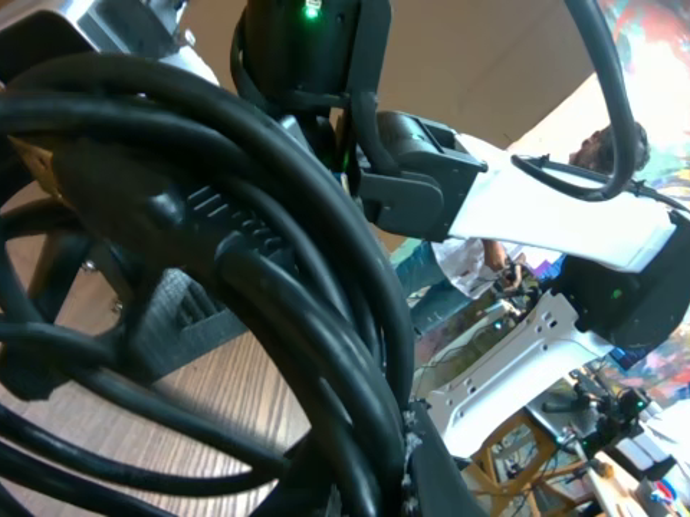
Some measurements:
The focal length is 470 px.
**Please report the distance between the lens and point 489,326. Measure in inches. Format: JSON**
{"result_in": 78.1}

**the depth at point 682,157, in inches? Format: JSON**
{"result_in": 94.0}

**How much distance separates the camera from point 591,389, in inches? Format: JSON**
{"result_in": 57.6}

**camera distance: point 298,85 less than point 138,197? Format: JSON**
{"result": false}

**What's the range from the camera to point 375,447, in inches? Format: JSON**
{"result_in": 2.8}

